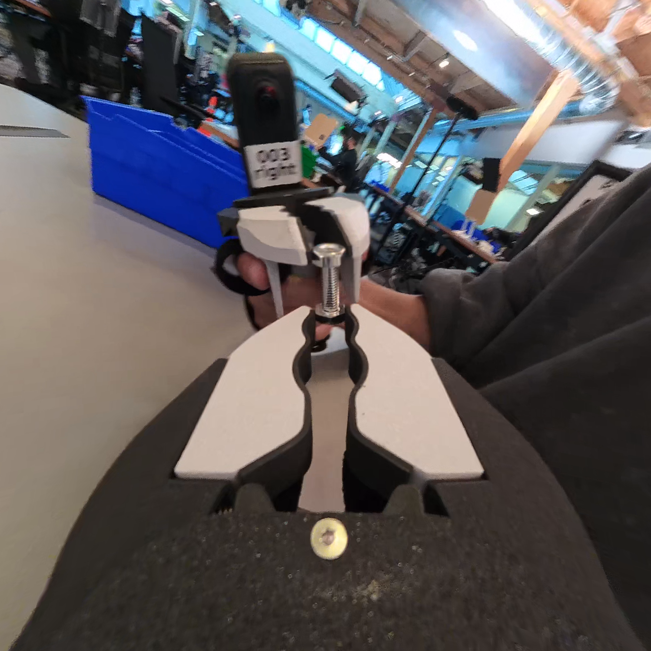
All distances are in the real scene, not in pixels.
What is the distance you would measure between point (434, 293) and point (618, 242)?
0.169m

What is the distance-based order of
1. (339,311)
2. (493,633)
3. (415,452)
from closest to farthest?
(493,633) → (415,452) → (339,311)

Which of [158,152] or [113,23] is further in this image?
[113,23]

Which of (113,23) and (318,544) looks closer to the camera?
(318,544)

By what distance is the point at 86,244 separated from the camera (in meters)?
0.302

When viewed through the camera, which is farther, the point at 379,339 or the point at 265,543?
the point at 379,339

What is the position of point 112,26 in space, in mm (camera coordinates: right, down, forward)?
(-1530, -2159, 2251)

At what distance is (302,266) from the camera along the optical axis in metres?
0.213

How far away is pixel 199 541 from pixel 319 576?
0.020 meters

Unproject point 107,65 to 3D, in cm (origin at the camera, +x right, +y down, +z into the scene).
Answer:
(-193.7, -231.6, 277.6)

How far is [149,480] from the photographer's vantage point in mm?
62

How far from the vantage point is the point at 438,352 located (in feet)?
1.195

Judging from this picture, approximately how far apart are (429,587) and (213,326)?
278mm

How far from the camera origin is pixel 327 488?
206 millimetres

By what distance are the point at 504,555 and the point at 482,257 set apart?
2423 millimetres

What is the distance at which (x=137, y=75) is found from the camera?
3.165m

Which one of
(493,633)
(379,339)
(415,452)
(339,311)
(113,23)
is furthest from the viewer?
(113,23)

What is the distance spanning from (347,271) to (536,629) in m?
0.154

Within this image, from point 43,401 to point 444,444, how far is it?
0.212 metres

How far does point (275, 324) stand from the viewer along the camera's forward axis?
0.364 ft

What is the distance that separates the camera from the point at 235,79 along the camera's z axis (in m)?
0.189

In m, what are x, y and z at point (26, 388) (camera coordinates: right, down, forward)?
(-0.167, 0.036, 0.172)

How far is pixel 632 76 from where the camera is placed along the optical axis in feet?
9.927
